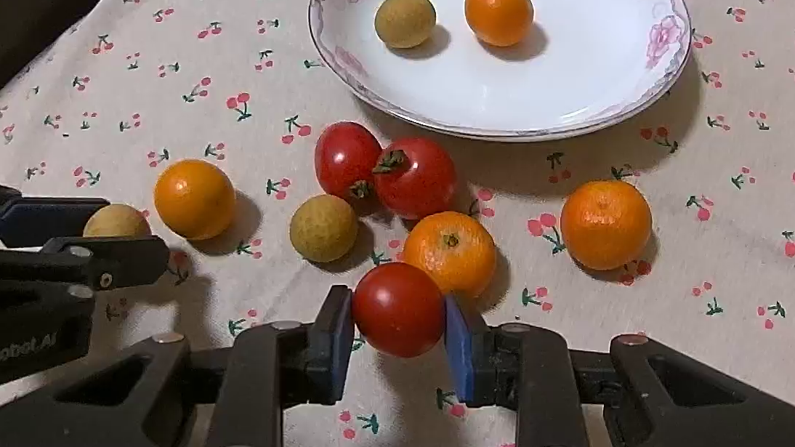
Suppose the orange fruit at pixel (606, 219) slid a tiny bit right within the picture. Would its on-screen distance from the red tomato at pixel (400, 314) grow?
Yes
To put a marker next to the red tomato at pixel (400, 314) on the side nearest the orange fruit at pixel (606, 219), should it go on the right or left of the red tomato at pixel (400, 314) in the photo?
Right
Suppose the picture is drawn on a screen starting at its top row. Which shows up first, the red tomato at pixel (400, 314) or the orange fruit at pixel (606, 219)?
The orange fruit
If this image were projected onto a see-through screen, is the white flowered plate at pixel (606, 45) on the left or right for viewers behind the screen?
Left
